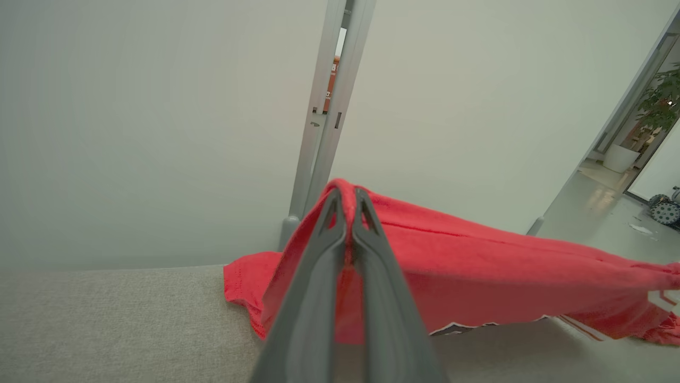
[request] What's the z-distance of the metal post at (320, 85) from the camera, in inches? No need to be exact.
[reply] 19 in
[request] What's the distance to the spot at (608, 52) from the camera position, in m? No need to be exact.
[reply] 0.64 m
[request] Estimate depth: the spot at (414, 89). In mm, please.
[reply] 538 mm
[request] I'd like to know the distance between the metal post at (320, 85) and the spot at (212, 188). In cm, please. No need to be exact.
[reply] 30 cm
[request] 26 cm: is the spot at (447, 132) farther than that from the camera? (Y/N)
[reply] Y
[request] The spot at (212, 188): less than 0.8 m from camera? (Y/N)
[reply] Y
